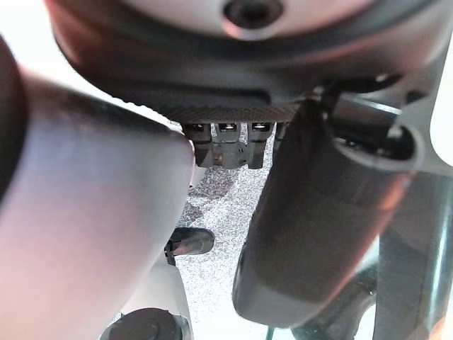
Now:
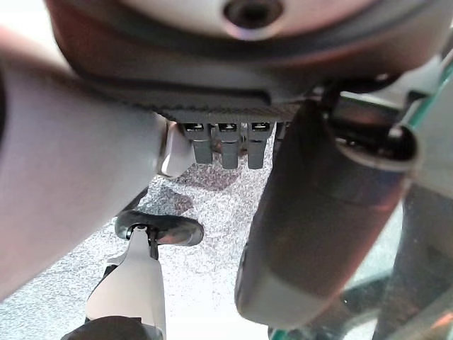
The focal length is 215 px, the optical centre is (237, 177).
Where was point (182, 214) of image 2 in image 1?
[191, 224]
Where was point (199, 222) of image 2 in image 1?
[208, 229]
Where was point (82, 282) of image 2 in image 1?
hidden
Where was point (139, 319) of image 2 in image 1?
[167, 311]
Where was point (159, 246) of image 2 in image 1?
[175, 257]
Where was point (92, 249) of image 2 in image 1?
hidden
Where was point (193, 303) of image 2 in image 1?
[214, 308]
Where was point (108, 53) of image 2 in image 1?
on the gripper
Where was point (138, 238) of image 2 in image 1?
[155, 251]
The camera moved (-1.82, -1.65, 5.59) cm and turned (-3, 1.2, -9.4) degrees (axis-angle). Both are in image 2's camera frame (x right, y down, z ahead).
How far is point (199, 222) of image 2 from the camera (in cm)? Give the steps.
Same point in image 1: (208, 229)
Lens distortion: small
Without the rotation = (208, 229) rotated by (3, -1.2, 9.4) degrees = (197, 212)
Parallax in y = 212 − 222 = -10 px
Pixels from centre = 212 − 177 = 35 px
Depth = (focal length × move down − pixels from centre × move ahead) / parallax = (215 × (-1.65) − 35 × 5.59) / (-10) = (-354.75 − 195.65) / (-10) = -550.4 / (-10) = 55.0 cm
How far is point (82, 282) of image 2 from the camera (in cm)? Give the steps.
Same point in image 1: hidden, so can't triangulate
Estimated depth ≈ 59.1 cm
